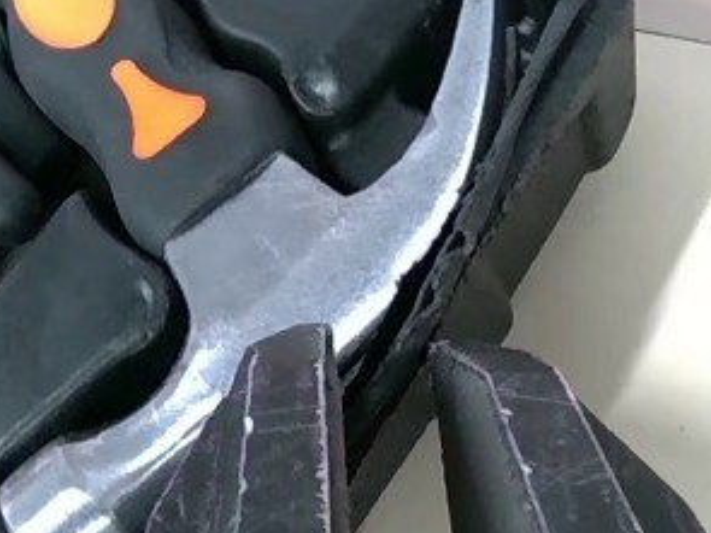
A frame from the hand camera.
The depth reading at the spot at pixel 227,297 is 0.128m.
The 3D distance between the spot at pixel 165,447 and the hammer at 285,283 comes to 0.026m.
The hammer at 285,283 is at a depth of 0.124m.
